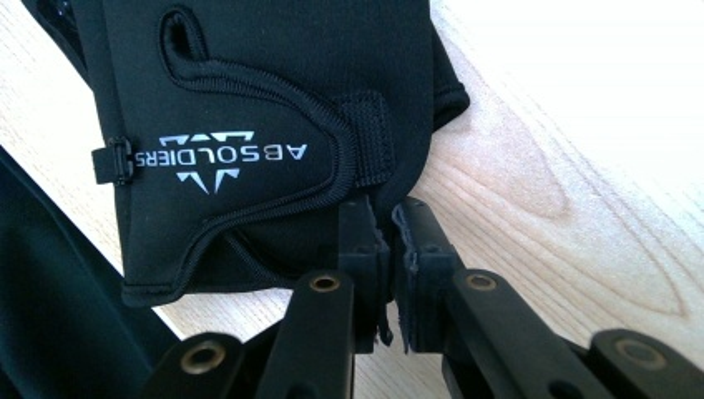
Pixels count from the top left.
> Please give distance of pixel (510, 310) from the glove at (274, 100). Report lengths in centimeters. A rough figure will do.
6 centimeters.
> Please give distance of pixel (110, 235) from pixel (308, 34). Report lengths in centimeters. A rough figure will do.
11 centimeters.
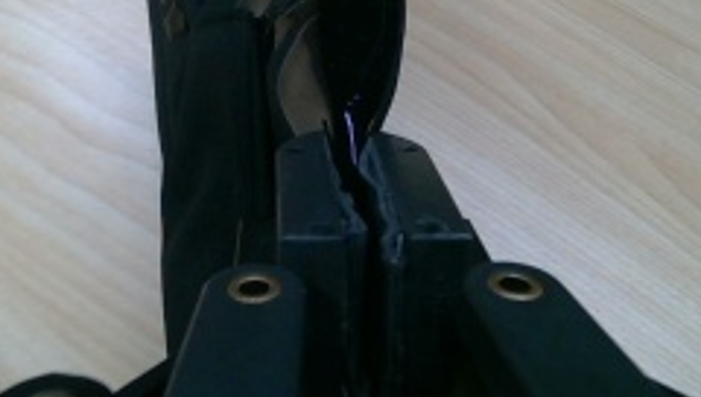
> Please give distance of pixel (278, 89) from pixel (71, 141). Report lengths in centimeters. A rough figure will do.
14 centimeters.
> Please give distance of pixel (541, 252) from pixel (97, 118). Report lengths in centimeters. A rough figure will do.
17 centimeters.
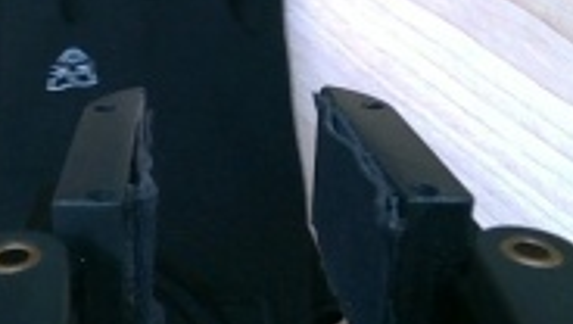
> Please give distance of pixel (42, 45) from pixel (437, 222). Report lengths in centimeters. A rough figure will do.
15 centimeters.
> Please give distance of pixel (98, 204) from pixel (247, 238). Report lengths in centimeters. A rough figure will do.
11 centimeters.
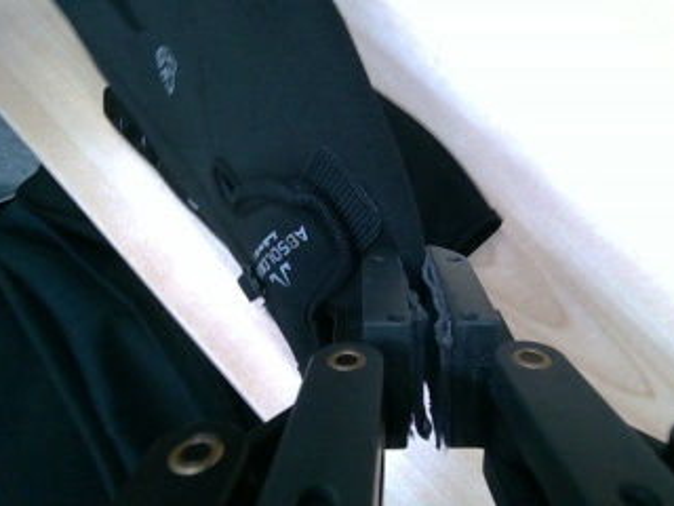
> Please give distance of pixel (140, 266) from pixel (595, 30). Report lengths in centimeters. A rough figure will do.
24 centimeters.
> Please give distance of pixel (129, 376) from pixel (613, 298). Report lengths in centimeters. A rough figure will do.
23 centimeters.
